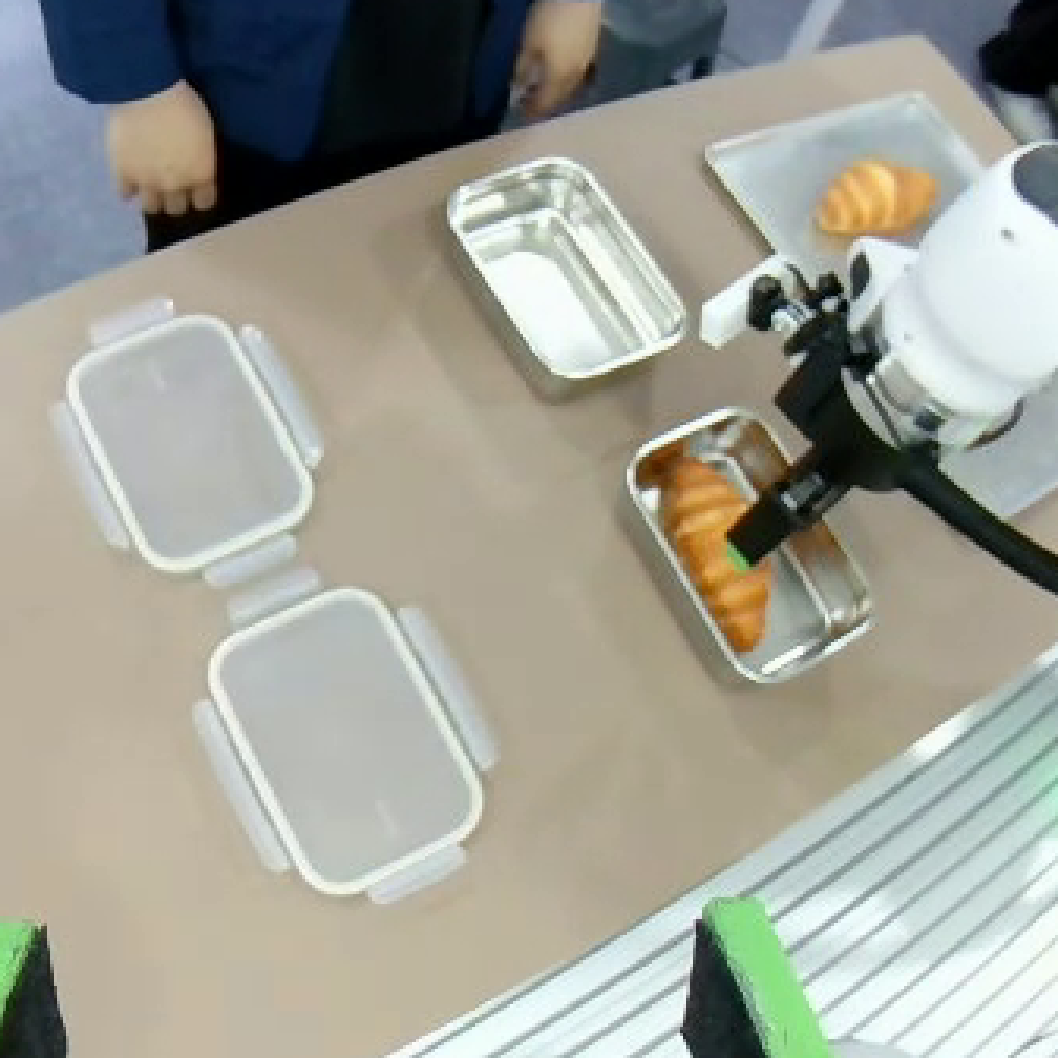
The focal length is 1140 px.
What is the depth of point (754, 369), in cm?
86.4
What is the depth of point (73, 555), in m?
0.761
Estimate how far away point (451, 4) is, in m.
0.800
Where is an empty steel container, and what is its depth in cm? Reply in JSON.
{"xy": [568, 262], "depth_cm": 87.5}
